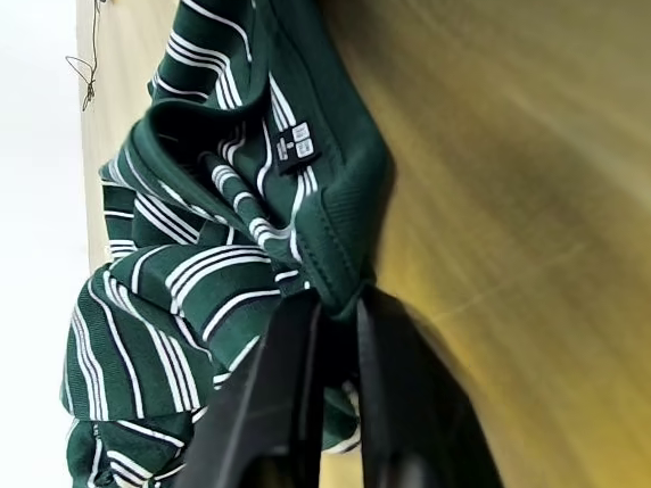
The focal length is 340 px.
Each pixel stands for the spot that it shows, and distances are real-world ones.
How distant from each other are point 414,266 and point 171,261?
8.1 centimetres

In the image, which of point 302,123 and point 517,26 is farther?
point 302,123

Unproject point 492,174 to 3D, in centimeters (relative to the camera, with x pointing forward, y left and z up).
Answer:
(7.7, -3.7, 1.5)

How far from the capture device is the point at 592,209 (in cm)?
6.2

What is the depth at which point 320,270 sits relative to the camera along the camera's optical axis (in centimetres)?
8.8

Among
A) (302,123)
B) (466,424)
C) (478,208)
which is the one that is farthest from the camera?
(302,123)

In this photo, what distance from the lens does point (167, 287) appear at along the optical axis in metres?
0.114

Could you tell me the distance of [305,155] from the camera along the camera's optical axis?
0.107 metres

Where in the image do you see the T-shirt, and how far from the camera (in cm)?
(242, 205), 11.7 cm

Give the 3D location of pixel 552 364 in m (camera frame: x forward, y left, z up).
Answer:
(0.066, -0.045, -0.024)

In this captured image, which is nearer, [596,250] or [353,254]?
[596,250]

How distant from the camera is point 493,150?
0.253ft

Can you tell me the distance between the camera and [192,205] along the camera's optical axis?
0.131 meters

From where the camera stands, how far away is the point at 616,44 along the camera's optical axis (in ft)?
0.195

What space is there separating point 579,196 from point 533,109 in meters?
0.020

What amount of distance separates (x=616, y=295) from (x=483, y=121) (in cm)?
4.4

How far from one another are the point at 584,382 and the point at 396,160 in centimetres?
6.6

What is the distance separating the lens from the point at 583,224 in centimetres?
6.3
